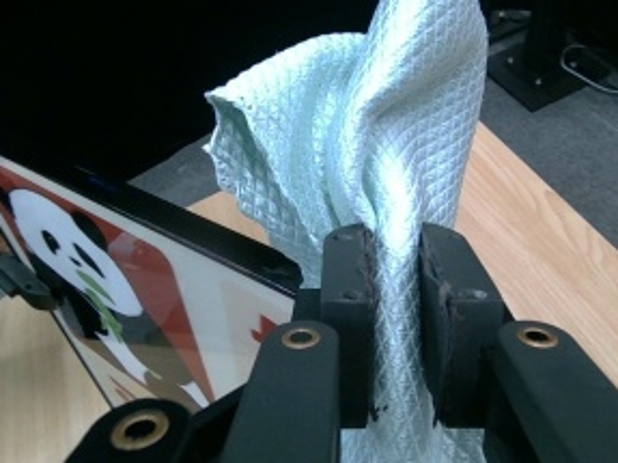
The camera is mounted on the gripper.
Estimate the distance that separates the spot at 113,188 and the spot at 502,405. Answer in cm.

15.7 cm.

Estimate the distance that separates the spot at 588,291 and the spot at 334,343. Answer in cm.

40.5 cm.

Estimate the distance that separates the spot at 173,367 and the spot at 278,388. Answer in cm.

17.9 cm.

